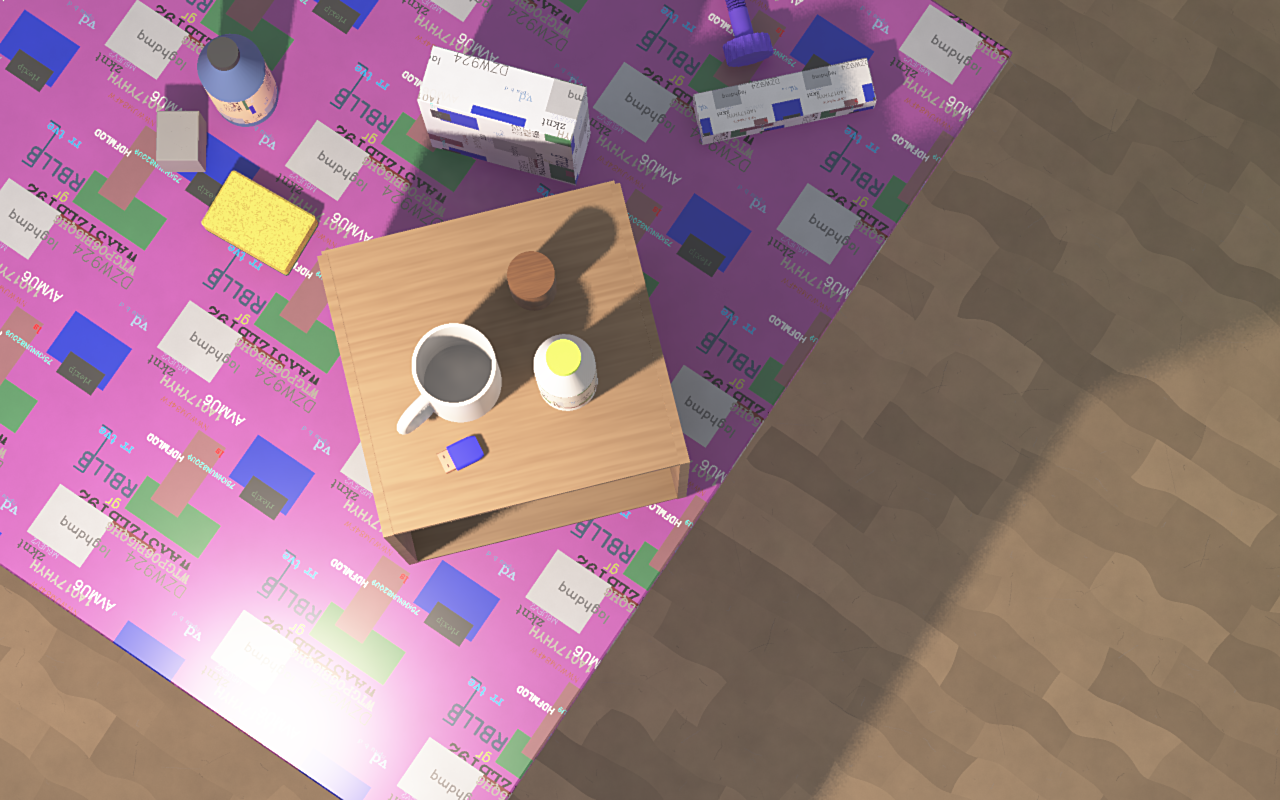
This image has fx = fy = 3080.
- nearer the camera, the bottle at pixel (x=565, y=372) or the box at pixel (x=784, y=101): The bottle.
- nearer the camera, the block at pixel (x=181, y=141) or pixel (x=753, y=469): The block at pixel (x=181, y=141).
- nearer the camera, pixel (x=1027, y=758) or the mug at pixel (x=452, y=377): The mug at pixel (x=452, y=377).
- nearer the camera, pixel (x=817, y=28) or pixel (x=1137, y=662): Pixel (x=817, y=28).
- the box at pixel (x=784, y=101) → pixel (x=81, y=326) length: 0.73 metres.
